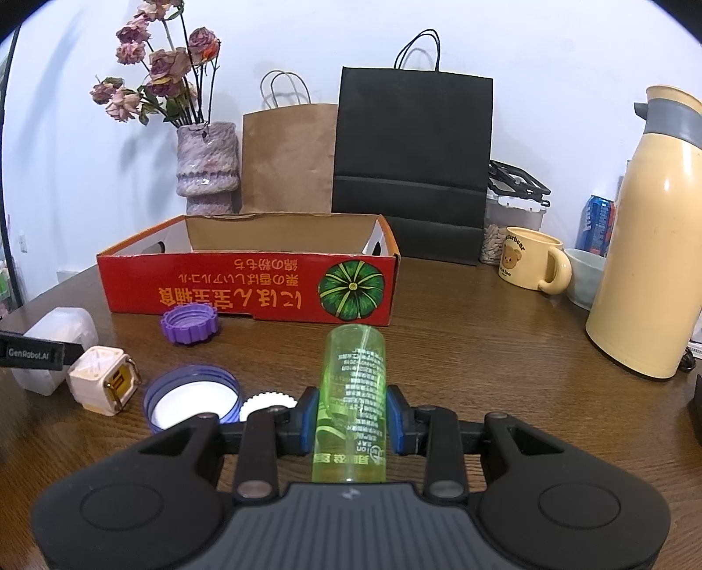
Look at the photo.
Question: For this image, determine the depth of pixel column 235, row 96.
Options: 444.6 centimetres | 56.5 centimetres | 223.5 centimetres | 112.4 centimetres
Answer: 56.5 centimetres

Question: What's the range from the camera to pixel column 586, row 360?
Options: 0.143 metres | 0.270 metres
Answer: 0.270 metres

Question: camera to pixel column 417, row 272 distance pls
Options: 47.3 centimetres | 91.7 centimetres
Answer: 47.3 centimetres

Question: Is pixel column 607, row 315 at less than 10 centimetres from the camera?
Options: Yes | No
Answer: No

